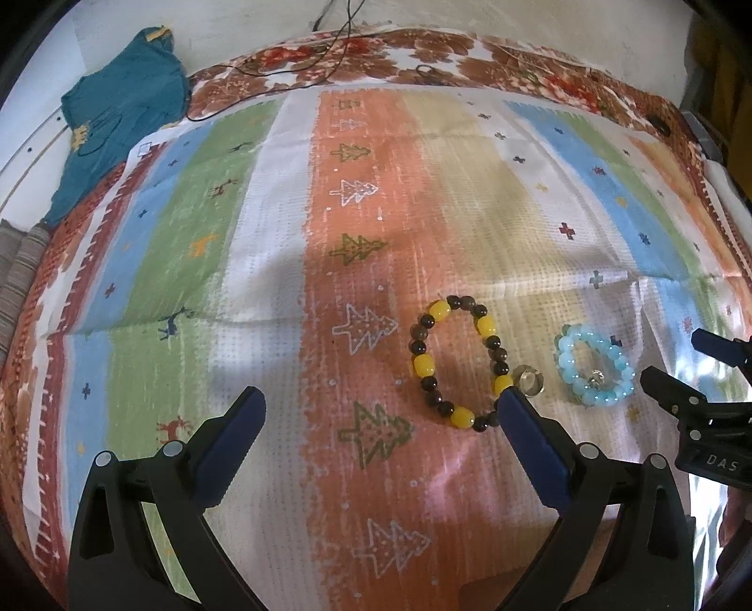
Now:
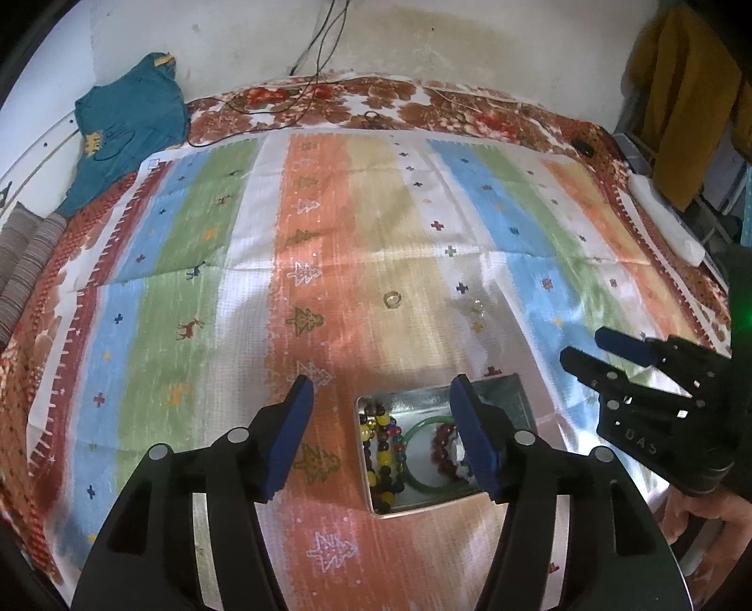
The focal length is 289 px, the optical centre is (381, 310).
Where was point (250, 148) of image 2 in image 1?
[265, 112]
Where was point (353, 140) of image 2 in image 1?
[411, 96]
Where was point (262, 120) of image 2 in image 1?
[281, 80]
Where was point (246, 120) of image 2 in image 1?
[260, 82]
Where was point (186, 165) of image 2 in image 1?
[182, 144]
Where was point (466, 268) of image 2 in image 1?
[617, 309]
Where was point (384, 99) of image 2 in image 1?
[437, 53]
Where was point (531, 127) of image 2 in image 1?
[609, 97]
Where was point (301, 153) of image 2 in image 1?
[338, 113]
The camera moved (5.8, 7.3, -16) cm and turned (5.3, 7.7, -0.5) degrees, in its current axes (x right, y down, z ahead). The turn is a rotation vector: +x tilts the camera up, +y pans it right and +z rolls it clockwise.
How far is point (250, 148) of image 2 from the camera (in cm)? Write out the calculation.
In image 1: (265, 112)
Lens distortion: too large to triangulate
Depth ~ 49.8 cm
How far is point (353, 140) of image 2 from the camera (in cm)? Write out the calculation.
In image 1: (411, 96)
Lens distortion: too large to triangulate
Depth ~ 54.8 cm
